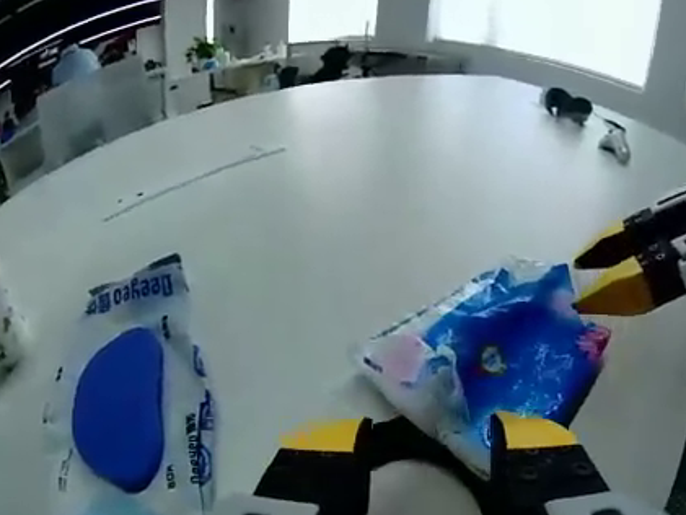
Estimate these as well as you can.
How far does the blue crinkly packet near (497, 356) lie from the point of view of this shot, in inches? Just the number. 6.3
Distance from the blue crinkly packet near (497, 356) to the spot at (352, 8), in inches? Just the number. 147.8
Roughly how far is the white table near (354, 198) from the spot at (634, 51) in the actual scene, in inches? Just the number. 84.2
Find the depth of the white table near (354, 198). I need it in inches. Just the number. 14.3
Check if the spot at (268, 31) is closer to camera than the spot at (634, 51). No.
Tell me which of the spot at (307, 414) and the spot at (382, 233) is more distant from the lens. spot at (382, 233)
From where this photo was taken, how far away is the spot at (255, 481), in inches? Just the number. 5.5
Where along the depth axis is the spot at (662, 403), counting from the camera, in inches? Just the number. 5.3
